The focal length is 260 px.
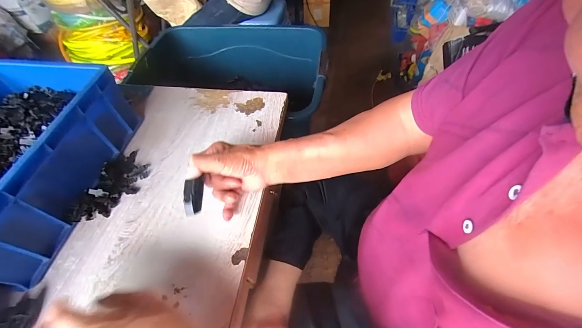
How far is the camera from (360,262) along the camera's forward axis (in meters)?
0.383

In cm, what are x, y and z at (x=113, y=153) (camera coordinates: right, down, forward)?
(-33.2, -2.0, 48.0)

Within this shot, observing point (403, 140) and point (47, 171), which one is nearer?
point (403, 140)

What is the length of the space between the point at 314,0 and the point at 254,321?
2.196m

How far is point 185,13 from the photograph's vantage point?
1.547 metres

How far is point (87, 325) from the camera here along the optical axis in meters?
0.236

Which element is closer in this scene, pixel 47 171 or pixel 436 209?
pixel 436 209

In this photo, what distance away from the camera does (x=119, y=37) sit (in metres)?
1.852

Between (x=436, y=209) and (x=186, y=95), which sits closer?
(x=436, y=209)

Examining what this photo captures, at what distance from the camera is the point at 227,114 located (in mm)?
528

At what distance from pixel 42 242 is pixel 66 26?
7.068 ft

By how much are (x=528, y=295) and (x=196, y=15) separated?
1632 mm

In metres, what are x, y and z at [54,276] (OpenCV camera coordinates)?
(-0.335, 0.159, 0.366)

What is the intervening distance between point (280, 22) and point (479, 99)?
144.2 centimetres

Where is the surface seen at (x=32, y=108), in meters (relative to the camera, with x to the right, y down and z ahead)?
(-0.451, -0.096, 0.448)

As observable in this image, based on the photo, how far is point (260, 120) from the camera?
0.511 meters

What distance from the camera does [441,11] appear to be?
1.086 meters

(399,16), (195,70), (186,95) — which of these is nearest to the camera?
(186,95)

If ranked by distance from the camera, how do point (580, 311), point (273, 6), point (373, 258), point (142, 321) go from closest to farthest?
point (580, 311) < point (142, 321) < point (373, 258) < point (273, 6)

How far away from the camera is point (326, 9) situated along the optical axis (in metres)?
2.035

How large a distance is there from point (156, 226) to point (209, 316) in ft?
0.531

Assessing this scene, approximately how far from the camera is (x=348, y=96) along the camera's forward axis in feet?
6.095
